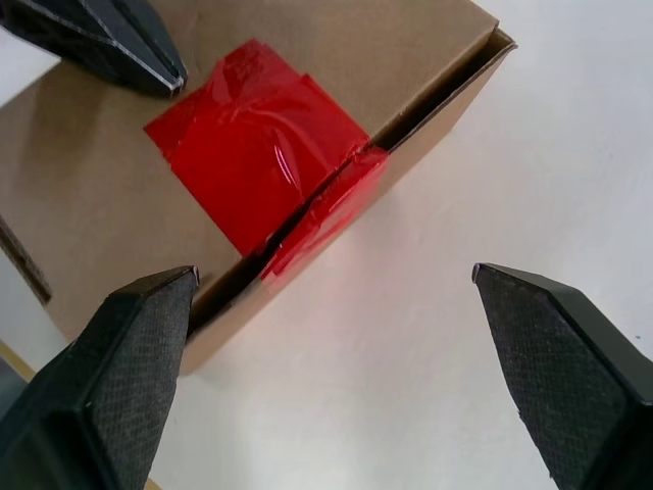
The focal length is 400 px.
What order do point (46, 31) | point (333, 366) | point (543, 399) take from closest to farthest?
point (543, 399) < point (46, 31) < point (333, 366)

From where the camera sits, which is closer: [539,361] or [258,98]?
[539,361]

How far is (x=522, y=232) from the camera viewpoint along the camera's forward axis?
152 mm

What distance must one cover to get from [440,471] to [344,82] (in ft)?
0.415

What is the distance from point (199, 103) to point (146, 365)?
0.073 meters

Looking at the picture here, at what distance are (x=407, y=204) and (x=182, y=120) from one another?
0.091 meters

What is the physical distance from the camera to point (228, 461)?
0.139 meters

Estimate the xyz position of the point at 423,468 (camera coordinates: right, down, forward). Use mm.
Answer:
(35, 75, 133)

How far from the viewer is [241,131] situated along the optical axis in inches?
4.29

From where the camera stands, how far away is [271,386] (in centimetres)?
14.6

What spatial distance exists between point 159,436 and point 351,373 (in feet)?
0.265

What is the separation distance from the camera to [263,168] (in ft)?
0.347

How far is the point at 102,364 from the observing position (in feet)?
0.197

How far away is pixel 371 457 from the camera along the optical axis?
0.448ft

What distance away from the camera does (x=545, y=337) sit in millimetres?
73

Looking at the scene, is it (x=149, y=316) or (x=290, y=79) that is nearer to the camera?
(x=149, y=316)

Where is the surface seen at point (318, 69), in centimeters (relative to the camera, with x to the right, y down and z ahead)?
(0.0, -4.9, 11.3)

